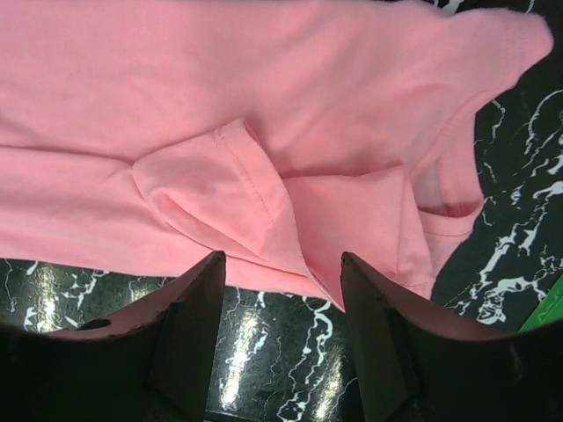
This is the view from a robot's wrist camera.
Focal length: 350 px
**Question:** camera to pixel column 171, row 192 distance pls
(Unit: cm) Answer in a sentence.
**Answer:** Measured from the camera, pixel column 171, row 192 is 20.9 cm away.

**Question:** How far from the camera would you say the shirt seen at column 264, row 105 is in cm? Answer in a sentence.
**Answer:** The shirt seen at column 264, row 105 sits 20.3 cm from the camera.

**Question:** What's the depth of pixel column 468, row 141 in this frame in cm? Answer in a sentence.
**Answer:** Seen from the camera, pixel column 468, row 141 lies at a depth of 21.1 cm.

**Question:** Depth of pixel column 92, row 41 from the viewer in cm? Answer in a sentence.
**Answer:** The scene depth at pixel column 92, row 41 is 19.2 cm.

